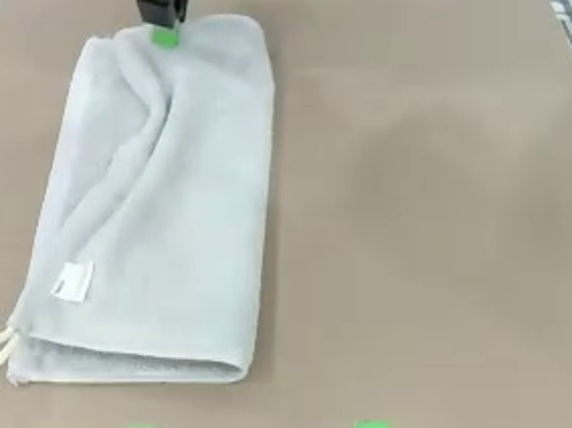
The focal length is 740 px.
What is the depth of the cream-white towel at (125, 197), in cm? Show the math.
True span ≈ 17.5 cm
Edge pixels: (46, 192), (267, 207)
Span in the image = √((267 - 46)² + (207 - 192)²) = 222 px
Distance = focal length · true span / span in the image = 740 · 17.5 / 222 = 58.3 cm
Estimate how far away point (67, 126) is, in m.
0.60
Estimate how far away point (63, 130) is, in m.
0.60
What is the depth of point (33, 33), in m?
0.69
